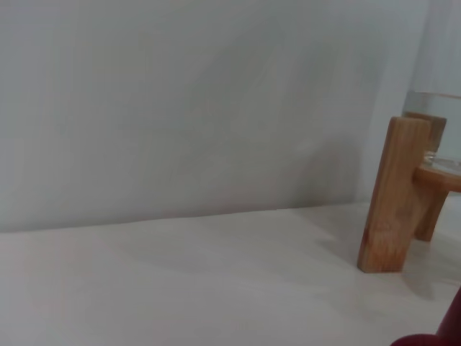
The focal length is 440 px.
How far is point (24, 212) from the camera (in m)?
0.399
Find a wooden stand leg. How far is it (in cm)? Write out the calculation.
Position in the image: (400, 202)
Opposite edges: (385, 271), (420, 119)
Span in the image = sqrt((420 - 385)^2 + (271 - 119)^2) = 156 px
True span ≈ 13.9 cm
Depth = focal length * true span / span in the image = 440 * 13.9 / 156 = 39.2 cm
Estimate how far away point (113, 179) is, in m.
0.431
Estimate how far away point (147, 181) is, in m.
0.449
